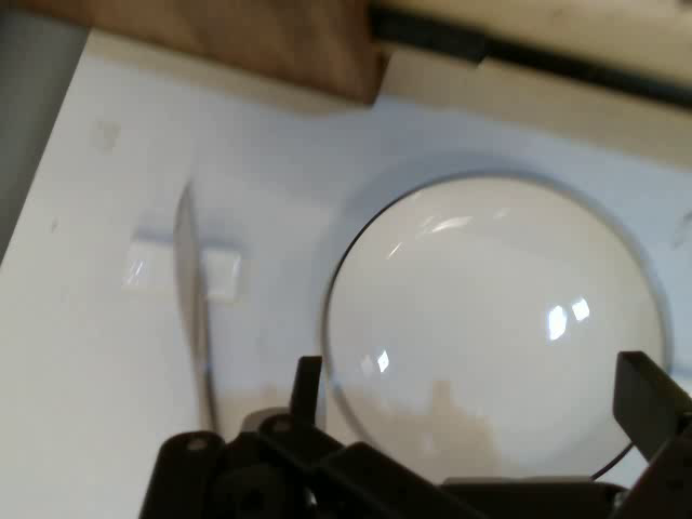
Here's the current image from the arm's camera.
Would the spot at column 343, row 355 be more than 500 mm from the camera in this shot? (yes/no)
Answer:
No
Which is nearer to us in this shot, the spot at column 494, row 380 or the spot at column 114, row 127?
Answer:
The spot at column 494, row 380
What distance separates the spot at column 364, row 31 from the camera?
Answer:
Roughly 343 mm
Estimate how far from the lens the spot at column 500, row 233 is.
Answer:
Roughly 390 mm
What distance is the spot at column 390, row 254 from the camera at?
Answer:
Roughly 394 mm
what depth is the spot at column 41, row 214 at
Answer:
Roughly 438 mm
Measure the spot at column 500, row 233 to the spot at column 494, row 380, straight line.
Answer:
Roughly 86 mm
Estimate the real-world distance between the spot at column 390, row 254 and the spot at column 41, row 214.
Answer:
Roughly 235 mm
